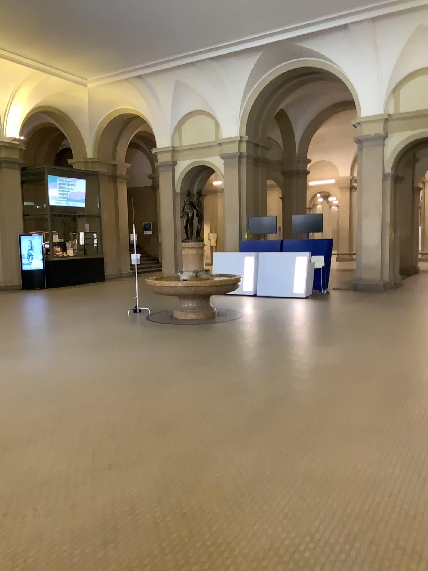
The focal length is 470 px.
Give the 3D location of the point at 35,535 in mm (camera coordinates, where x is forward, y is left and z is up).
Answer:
(2545, 954, -1376)

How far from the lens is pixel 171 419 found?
411 cm

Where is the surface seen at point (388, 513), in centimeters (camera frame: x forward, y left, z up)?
(269, -99, -133)

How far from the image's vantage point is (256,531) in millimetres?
2553

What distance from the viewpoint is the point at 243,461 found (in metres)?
3.34

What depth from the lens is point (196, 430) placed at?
387 cm

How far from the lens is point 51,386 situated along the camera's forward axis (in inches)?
196

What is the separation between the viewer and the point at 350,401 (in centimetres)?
441

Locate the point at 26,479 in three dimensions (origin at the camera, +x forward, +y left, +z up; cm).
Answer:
(314, 124, -133)

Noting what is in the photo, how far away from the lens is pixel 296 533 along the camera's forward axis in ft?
8.30

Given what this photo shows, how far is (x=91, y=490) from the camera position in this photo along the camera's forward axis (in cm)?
299

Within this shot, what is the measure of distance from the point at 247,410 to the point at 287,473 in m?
1.12

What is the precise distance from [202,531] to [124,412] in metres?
1.88

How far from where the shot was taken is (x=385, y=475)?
10.2ft
